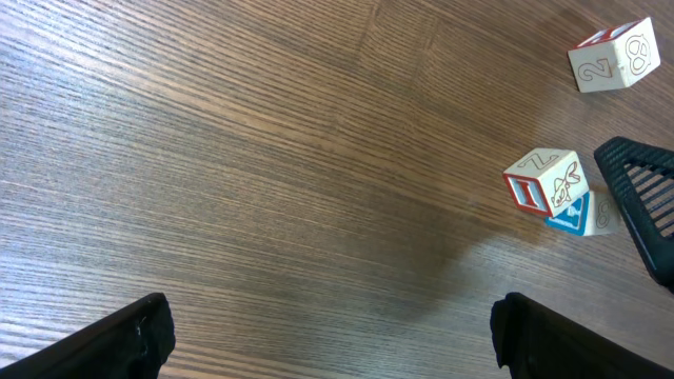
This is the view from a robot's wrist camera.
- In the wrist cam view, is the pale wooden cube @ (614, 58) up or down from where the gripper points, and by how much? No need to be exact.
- Up 55 mm
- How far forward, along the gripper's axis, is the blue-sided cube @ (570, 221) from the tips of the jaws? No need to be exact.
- About 115 mm
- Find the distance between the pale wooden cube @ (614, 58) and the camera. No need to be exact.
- About 197 mm
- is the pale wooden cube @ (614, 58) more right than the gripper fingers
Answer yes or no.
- Yes
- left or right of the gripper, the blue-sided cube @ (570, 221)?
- Right
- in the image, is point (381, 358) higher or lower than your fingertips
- Lower
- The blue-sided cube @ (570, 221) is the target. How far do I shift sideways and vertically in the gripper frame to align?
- Right 149 mm, then down 41 mm
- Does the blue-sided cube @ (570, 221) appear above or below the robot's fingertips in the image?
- Above
